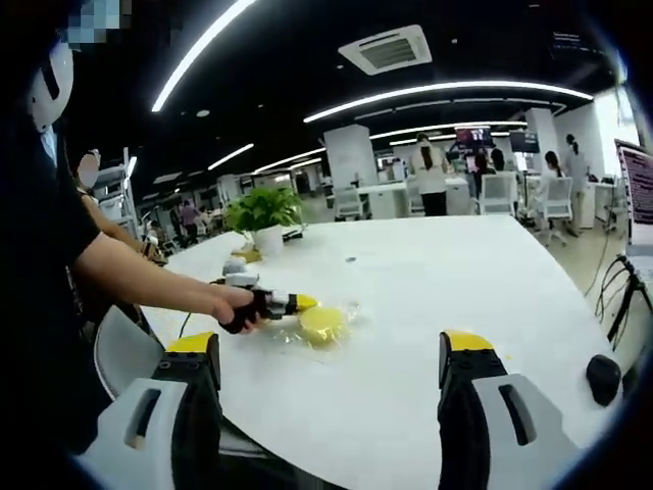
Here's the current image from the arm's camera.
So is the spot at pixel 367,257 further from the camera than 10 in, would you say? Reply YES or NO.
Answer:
YES
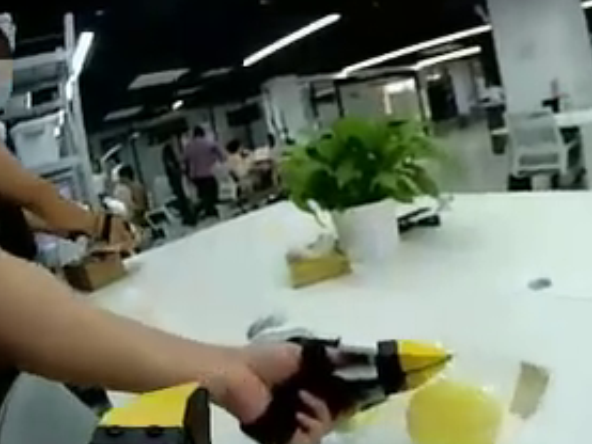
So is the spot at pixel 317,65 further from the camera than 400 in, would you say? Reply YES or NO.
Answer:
NO
